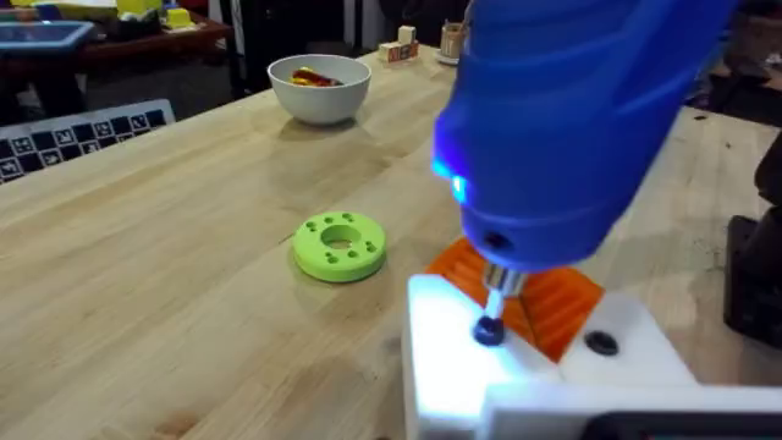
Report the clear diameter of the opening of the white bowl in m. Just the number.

0.142

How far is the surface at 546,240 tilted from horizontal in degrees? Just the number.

79

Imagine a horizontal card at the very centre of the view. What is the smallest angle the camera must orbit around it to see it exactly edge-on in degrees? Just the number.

36

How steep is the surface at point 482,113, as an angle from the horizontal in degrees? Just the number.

76

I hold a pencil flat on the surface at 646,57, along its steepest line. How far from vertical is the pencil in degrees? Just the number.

4

